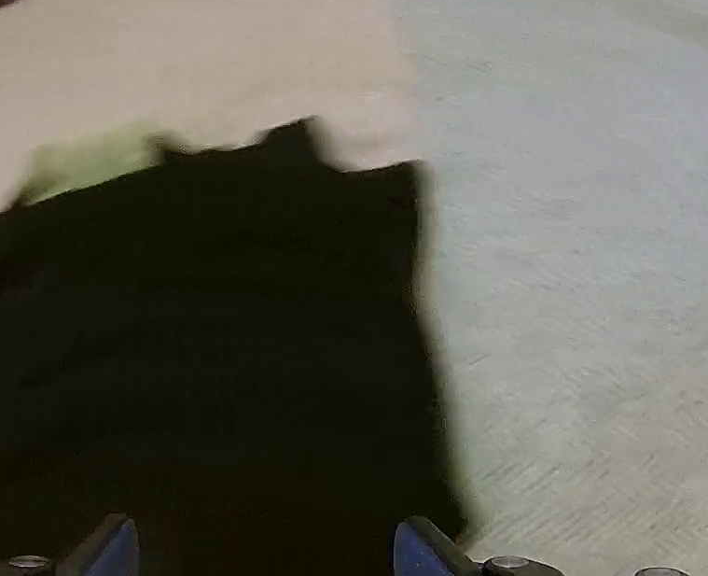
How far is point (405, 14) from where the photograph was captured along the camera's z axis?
412mm

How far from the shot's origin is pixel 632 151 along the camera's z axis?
1.059ft

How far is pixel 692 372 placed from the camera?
265 mm

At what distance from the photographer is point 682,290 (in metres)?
0.282

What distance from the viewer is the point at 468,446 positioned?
279 mm

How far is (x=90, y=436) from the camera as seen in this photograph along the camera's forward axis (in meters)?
0.333

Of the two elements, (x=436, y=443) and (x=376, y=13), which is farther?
(x=376, y=13)

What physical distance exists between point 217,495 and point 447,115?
227mm

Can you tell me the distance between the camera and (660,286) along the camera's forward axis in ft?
0.940

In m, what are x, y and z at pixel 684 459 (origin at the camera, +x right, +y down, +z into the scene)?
(0.135, 0.064, 0.250)

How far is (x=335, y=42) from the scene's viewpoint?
0.417 m

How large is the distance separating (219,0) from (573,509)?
415mm

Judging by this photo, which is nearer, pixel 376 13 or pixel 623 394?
pixel 623 394

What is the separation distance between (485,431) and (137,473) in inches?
6.56

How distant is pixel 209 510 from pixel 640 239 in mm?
233

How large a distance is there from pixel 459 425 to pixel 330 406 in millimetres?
58

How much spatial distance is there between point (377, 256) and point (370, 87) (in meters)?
0.115

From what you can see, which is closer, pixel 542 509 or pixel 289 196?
pixel 542 509

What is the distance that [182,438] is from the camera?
319 mm

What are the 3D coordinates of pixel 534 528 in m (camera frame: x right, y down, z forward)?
(0.074, 0.092, 0.256)

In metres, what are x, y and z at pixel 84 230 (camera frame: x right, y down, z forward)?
(-0.161, -0.037, 0.396)
